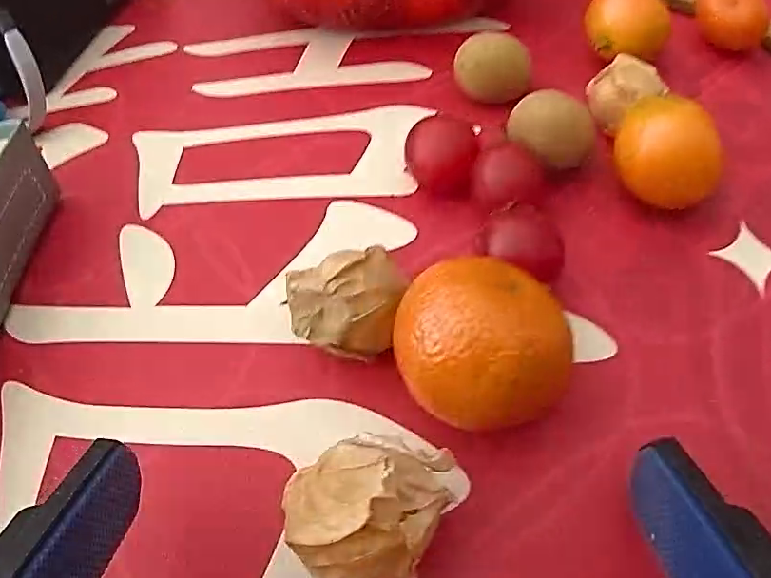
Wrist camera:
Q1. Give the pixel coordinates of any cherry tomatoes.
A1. (522, 243)

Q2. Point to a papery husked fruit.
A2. (365, 514)

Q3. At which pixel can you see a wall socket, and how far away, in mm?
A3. not visible

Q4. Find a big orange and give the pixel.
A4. (484, 343)

